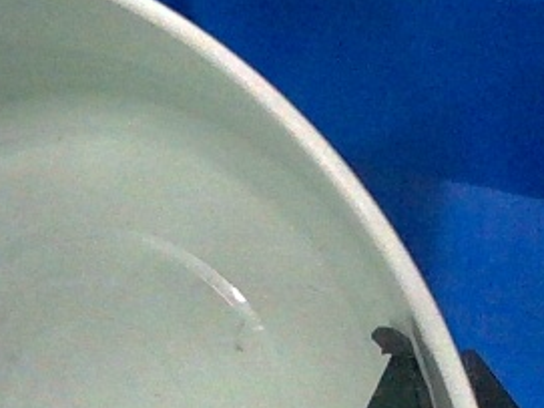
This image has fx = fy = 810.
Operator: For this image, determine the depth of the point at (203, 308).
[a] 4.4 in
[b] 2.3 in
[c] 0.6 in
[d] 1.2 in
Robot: a
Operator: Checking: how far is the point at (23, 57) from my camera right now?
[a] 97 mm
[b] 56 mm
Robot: a
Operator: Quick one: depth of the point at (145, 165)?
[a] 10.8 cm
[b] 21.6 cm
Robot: a
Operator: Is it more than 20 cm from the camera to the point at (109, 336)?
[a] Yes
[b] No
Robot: b
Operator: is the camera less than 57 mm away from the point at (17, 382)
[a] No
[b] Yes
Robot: a
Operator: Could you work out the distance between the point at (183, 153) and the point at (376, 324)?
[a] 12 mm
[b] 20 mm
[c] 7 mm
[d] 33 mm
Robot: d
